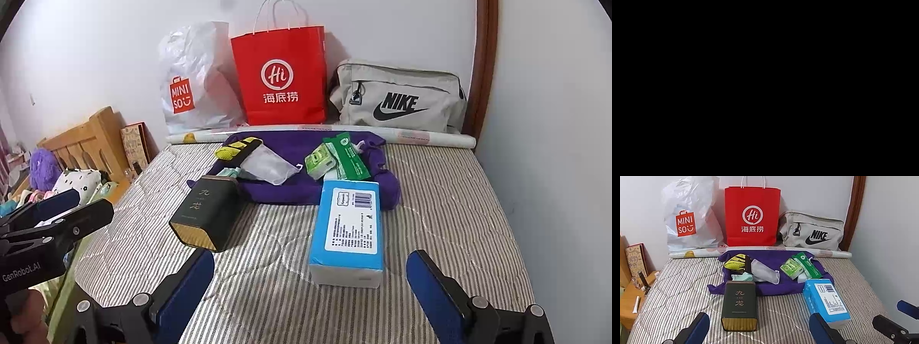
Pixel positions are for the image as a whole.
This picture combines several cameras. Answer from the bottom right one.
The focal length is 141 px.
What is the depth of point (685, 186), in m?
0.40
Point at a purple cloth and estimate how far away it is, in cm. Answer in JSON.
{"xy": [775, 288], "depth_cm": 40.3}
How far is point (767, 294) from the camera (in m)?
0.41
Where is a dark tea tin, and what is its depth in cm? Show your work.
Pixel: (739, 306)
Edge pixels: (722, 306), (756, 306)
Span in pixels = 756 - 722 = 34 px
Physical span ~ 7.8 cm
Distance = focal length * physical span / span in pixels = 141 * 7.8 / 34 = 32.3 cm
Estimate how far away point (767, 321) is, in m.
0.35
